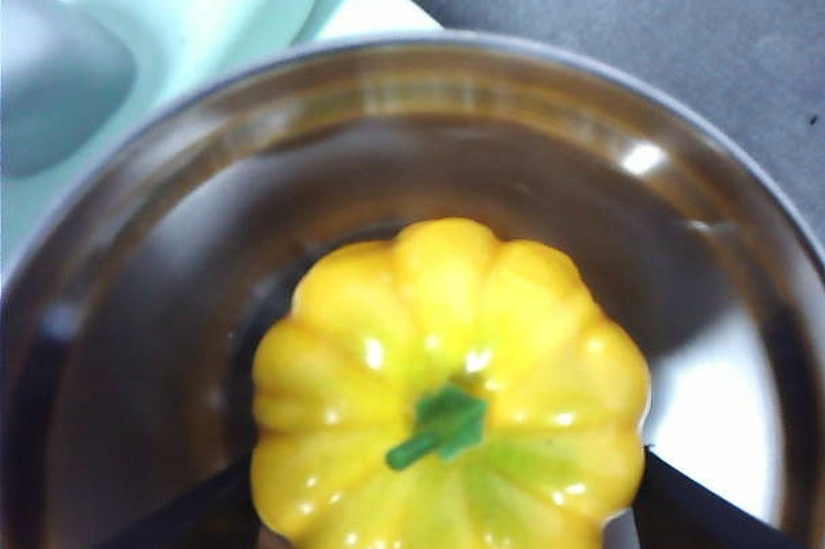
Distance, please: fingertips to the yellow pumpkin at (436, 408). From the end effector fingertips to the yellow pumpkin at (436, 408) it is 0.033 m.
